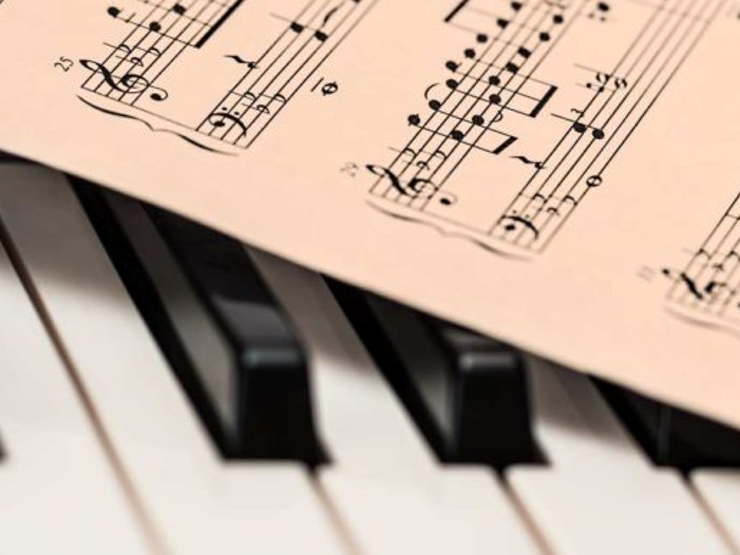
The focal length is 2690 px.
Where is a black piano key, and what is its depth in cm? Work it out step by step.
Location: (240, 319)
Edges: (76, 181), (309, 462)
Size in the image = √((309 - 76)² + (462 - 181)²) = 365 px
Real size ≈ 4.2 cm
Depth = focal length × real size / size in the image = 2690 × 4.2 / 365 = 31.0 cm
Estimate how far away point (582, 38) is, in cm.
35.3
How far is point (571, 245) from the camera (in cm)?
32.2
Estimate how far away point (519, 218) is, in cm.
32.4
